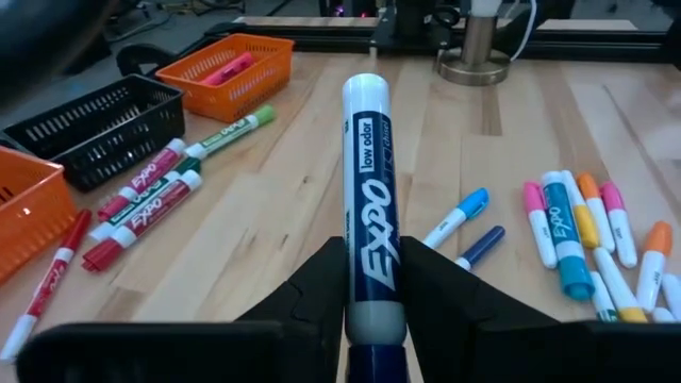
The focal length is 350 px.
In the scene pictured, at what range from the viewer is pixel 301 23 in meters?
0.708

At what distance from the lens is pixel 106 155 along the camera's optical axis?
34.5 cm

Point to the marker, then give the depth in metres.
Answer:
[370, 202], 0.101 metres

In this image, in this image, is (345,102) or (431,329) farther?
(345,102)

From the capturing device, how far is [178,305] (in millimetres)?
249

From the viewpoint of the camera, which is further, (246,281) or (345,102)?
(246,281)

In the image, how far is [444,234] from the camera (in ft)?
0.889

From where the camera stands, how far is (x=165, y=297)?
25.5 centimetres

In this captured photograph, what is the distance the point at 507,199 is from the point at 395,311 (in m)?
0.255

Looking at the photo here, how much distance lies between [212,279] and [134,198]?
12.1cm

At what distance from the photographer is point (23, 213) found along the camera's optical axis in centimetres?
26.9

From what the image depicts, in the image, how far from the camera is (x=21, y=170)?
12.66 inches

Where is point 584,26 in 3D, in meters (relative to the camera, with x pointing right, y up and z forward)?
(0.415, 0.289, 0.584)

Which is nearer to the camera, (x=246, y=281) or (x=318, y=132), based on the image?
(x=246, y=281)

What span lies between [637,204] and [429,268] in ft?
1.011

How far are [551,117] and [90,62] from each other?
3.757m

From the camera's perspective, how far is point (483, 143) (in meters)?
0.367

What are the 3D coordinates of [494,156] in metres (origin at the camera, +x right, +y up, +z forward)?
(0.154, 0.038, 0.349)
